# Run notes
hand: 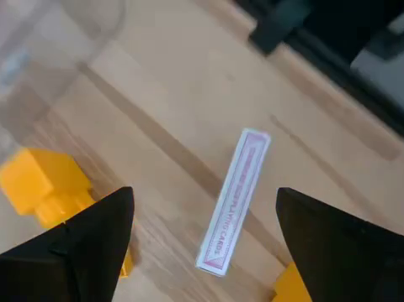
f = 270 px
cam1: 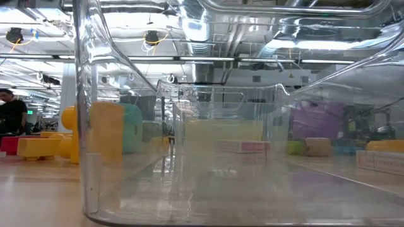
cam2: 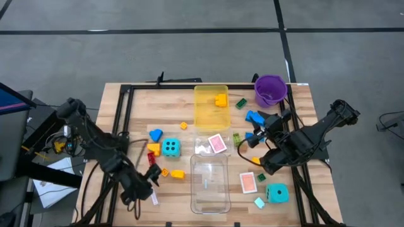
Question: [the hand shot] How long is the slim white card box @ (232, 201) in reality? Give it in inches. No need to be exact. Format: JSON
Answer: {"answer_in": 5}

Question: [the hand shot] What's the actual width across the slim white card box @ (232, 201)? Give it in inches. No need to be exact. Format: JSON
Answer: {"answer_in": 1}

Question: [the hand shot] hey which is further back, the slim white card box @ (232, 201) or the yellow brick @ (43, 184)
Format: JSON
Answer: {"answer": "slim white card box"}

